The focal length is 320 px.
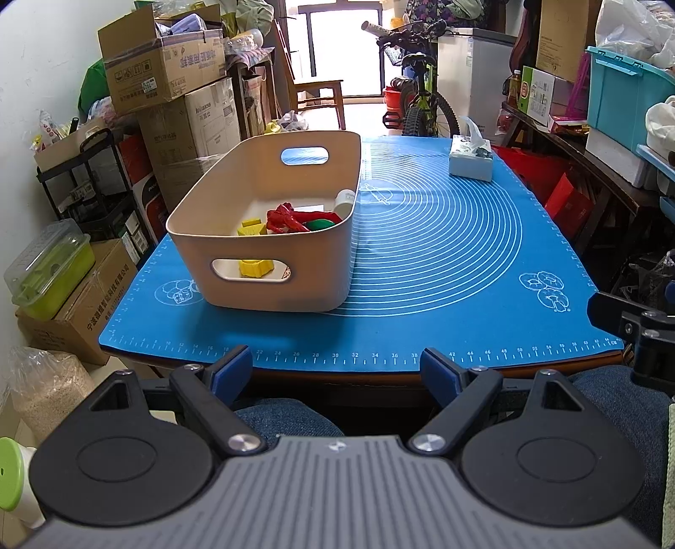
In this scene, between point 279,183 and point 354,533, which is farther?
point 279,183

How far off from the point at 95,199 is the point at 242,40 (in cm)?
96.3

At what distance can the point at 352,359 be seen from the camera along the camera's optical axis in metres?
0.300

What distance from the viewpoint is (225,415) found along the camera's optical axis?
6.8cm

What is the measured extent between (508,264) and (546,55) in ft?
3.678

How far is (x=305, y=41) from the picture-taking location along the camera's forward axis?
250.8cm

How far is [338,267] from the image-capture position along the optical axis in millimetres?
300

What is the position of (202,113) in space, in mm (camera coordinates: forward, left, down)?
(977, 503, -603)

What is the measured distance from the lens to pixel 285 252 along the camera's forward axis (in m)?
0.273

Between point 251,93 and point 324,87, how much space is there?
1.952 ft

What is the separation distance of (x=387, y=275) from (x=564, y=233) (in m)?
0.883

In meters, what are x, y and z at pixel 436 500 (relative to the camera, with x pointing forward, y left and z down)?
(0.042, -0.017, 0.038)

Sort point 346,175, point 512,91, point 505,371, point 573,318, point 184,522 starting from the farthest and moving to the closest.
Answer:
point 512,91, point 346,175, point 573,318, point 505,371, point 184,522

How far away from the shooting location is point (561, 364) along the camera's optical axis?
0.878 ft

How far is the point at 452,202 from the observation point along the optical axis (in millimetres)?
506

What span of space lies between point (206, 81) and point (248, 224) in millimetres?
923

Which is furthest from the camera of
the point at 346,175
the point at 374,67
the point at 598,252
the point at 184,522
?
the point at 374,67

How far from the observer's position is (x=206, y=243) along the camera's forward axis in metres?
0.273

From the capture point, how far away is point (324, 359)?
0.301 metres

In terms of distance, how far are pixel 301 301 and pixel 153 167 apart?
3.641 ft

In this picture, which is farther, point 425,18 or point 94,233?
point 425,18

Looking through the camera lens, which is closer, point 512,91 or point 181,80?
point 181,80

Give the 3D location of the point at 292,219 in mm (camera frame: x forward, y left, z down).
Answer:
(410, 61, -75)
